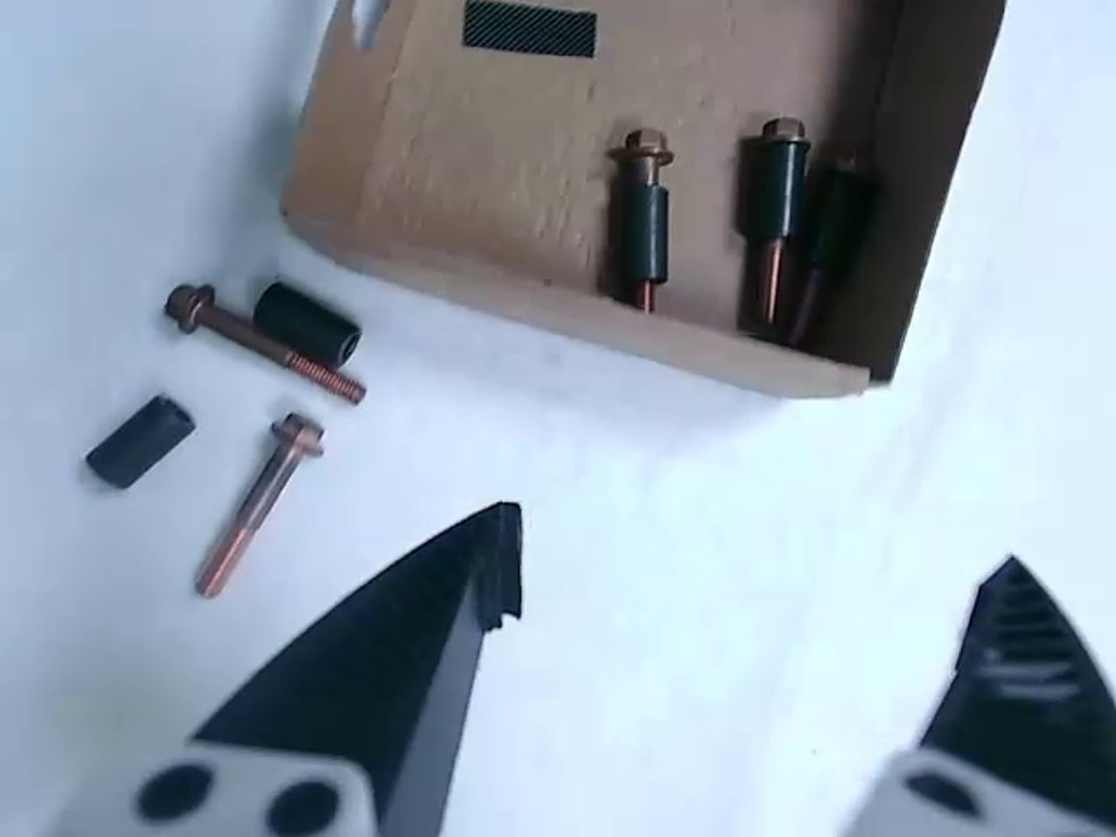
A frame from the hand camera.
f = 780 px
Hey, how wide's the sleeve at (309, 325)?
(A) 4.1 cm
(B) 8.7 cm
(C) 1.9 cm
(D) 0.9 cm

(C)

From the cardboard box at (523, 306), how far is the tabletop at (698, 455)?
(A) 9.0 cm
(B) 12.9 cm

(A)

How much distance separates the camera from the tabletop at (698, 455)?
(A) 30.0 cm
(B) 14.4 cm
(C) 20.8 cm
(D) 43.3 cm

(A)

Depth estimate for the sleeve at (309, 325), please.
(A) 48.7 cm
(B) 27.6 cm
(C) 15.6 cm
(D) 86.0 cm

(B)

Give me the depth of the cardboard box at (523, 306).
(A) 15.9 cm
(B) 9.6 cm
(C) 26.4 cm
(D) 43.8 cm

(C)

